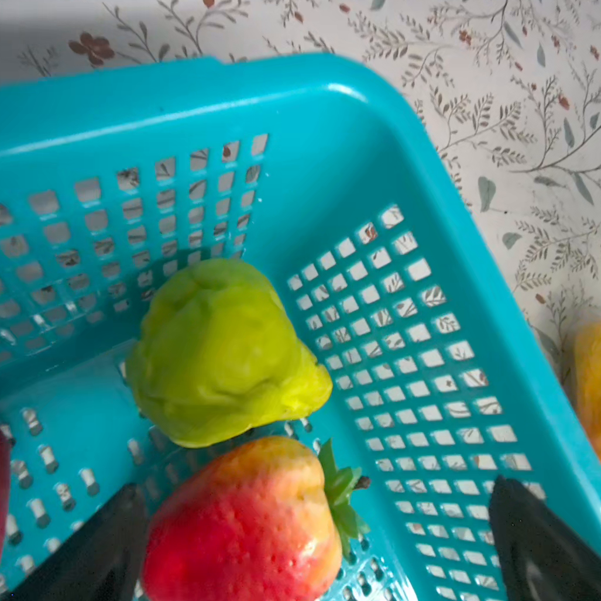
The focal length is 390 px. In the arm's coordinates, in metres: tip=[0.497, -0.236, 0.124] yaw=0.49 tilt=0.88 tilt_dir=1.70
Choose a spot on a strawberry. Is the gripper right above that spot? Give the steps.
Strawberry: pixel (243, 535)
Going straight down, the gripper lands at: (256, 481)
Offset right in the picture: about -0.004 m
Offset up in the picture: about -0.016 m
Picture right, in the arm's axes = (cos(yaw), sin(yaw)) = (cos(0.49), sin(0.49)) = (0.882, 0.471)
Picture up, in the arm's axes = (-sin(yaw), cos(yaw)) = (-0.471, 0.882)
Move = offset right * picture right + offset up * picture up = -0.004 * (0.882, 0.471) + (-0.016) * (-0.471, 0.882) = (0.004, -0.016) m
Target = tip + move = (0.497, -0.236) + (0.004, -0.016) = (0.501, -0.252) m
Distance to move = sqrt(0.004^2 + (-0.016)^2) = 0.016 m
Lined up (within 0.02 m)? 0.016 < 0.02, so yes
